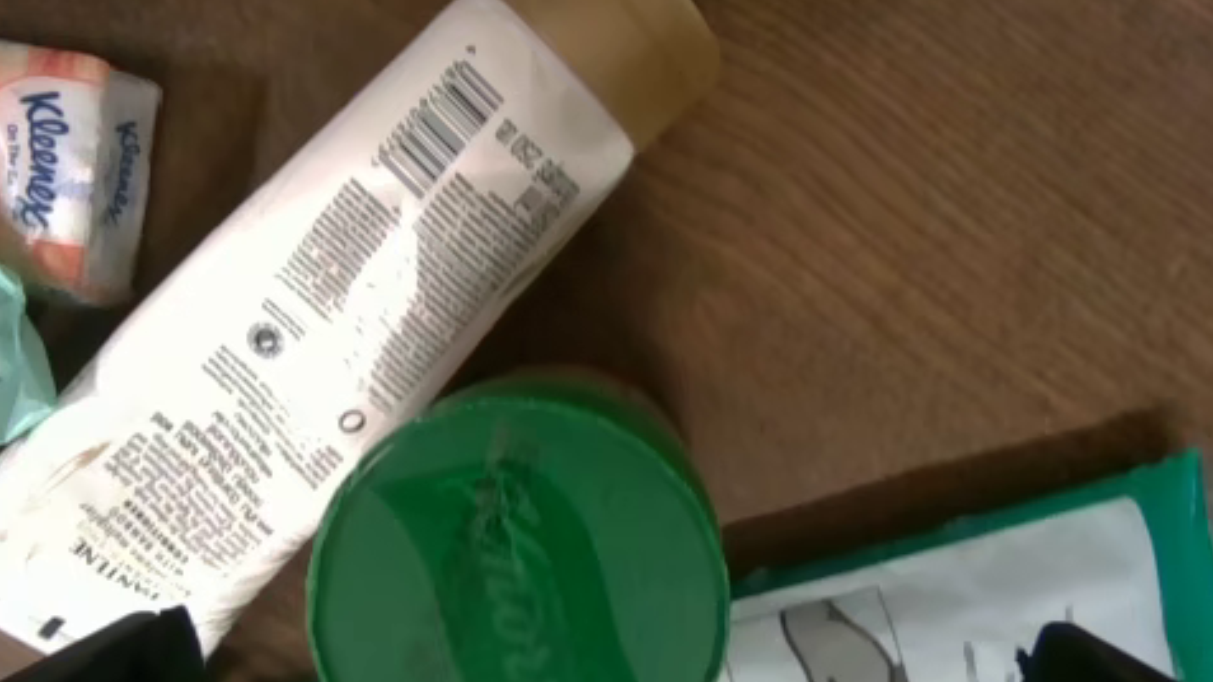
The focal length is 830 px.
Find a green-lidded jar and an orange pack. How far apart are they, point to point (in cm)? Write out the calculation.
Green-lidded jar: pixel (522, 571), depth ≈ 12.6 cm
Orange pack: pixel (13, 120), depth ≈ 18.2 cm
Difference across the image ≈ 14.6 cm
Depth difference = 18.2 - 12.6 = 5.6 cm
Straight-line distance = sqrt(difference across the image^2 + depth difference^2) = sqrt(14.6^2 + 5.6^2) = 15.6 cm
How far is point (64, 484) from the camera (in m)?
0.18
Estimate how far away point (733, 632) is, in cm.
19.4
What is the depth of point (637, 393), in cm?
20.7
